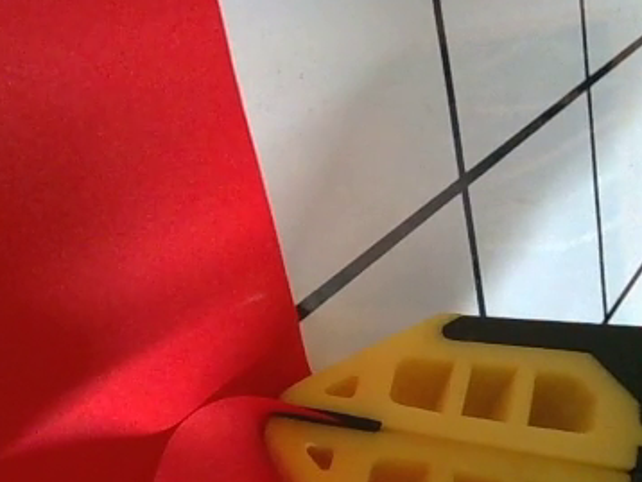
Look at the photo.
If you stretched a string from the spot at 277,447 straight to the spot at 182,309, how long would it be in centimeters? Format: JSON
Answer: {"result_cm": 3.3}
Nearer to camera: the spot at 182,309, or the spot at 590,305? Format: JSON
Answer: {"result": "spot at 182,309"}
Judging from the image, how far is the spot at 305,402 from the spot at 94,97 in centimeters? Format: JSON
Answer: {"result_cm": 7.0}
which one closer to camera, the spot at 94,97 or the spot at 305,402? Format: JSON
Answer: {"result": "spot at 94,97"}
How far is the spot at 43,142 from me, looking through this camera in centimeters? Format: JSON
Answer: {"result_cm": 9.9}
does the spot at 277,447 exceed 6 centimeters in distance from the camera
Format: JSON
Answer: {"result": true}
Estimate the camera's range to the spot at 624,416. Measure in centimeters. Format: JSON
Answer: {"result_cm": 12.0}
Using depth, how far is the spot at 43,142 from the spot at 624,416 in centimeters? Format: JSON
Answer: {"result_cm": 10.1}
